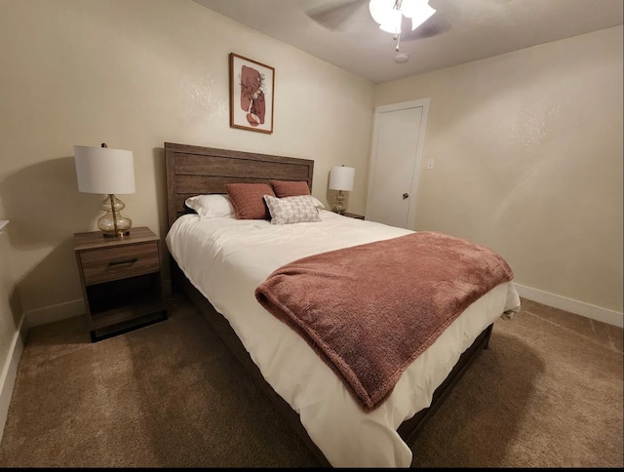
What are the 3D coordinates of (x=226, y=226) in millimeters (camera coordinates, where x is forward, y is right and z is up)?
(1783, -597, 65)

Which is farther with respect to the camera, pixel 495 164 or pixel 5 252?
pixel 495 164

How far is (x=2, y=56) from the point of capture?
144 cm

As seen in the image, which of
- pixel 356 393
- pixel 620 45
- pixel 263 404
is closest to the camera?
pixel 356 393

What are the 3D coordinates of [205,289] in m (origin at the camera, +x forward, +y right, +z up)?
(1.48, -0.62, -0.31)

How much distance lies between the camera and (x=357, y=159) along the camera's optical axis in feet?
11.8

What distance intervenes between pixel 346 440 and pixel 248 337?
54 cm

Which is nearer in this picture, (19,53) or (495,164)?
(19,53)

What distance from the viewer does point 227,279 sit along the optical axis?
48.4 inches

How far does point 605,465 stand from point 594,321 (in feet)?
5.24

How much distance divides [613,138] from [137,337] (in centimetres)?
358

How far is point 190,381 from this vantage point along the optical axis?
1.33 meters

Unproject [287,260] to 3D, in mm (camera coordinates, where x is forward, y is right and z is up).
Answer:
(1223, -119, -119)

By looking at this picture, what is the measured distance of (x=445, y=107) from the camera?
2.87 m

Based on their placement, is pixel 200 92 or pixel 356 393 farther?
pixel 200 92

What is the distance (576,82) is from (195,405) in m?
3.43

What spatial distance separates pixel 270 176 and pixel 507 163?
2346 millimetres

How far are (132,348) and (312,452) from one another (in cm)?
127

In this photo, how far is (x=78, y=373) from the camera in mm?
1344

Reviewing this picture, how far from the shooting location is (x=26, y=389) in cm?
123

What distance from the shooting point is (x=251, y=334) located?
1.04m

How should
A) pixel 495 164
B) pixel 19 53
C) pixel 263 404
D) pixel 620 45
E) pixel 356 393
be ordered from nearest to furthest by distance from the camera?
pixel 356 393 → pixel 263 404 → pixel 19 53 → pixel 620 45 → pixel 495 164

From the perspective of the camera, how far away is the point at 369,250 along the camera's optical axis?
1.42 meters
